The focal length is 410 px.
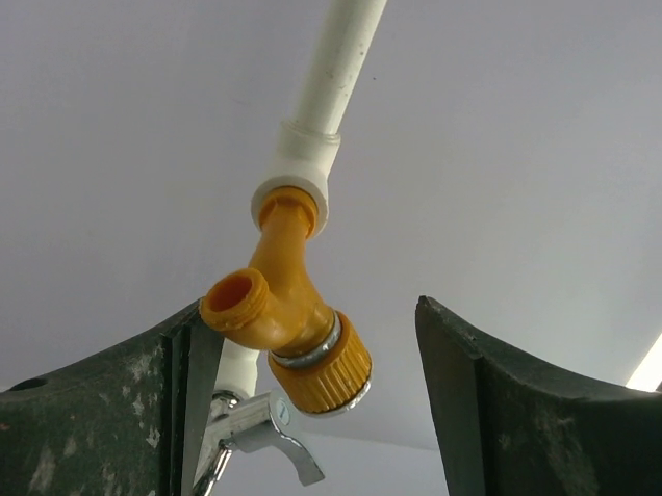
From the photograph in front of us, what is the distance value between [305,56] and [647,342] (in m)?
0.844

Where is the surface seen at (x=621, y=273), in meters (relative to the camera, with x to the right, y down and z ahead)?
(0.534, 0.048, 0.735)

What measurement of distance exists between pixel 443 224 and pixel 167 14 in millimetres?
488

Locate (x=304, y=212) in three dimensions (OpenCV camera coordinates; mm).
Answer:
(-12, -16, 191)

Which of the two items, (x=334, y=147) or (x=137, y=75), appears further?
(x=137, y=75)

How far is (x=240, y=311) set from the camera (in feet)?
0.364

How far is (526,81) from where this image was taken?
0.598m

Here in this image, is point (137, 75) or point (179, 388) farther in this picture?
point (137, 75)

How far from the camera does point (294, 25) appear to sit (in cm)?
53.9

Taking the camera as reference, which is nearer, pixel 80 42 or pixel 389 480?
pixel 80 42

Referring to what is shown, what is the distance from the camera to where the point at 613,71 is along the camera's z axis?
1.992ft

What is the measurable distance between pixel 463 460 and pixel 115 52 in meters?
0.606

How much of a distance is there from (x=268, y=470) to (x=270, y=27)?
669mm

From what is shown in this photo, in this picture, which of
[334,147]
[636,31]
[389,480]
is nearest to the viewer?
[334,147]

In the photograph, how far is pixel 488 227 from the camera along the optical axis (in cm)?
66.8

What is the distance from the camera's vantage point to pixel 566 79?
603 mm

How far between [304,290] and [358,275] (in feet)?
1.721

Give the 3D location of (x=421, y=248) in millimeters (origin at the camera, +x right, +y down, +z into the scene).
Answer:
(147, 0, 665)

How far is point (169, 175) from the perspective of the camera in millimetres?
580

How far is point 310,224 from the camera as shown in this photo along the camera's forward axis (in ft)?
0.634

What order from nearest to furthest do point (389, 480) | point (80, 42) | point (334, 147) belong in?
point (334, 147), point (80, 42), point (389, 480)

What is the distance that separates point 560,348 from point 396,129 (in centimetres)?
53.7

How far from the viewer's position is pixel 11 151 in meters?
0.538
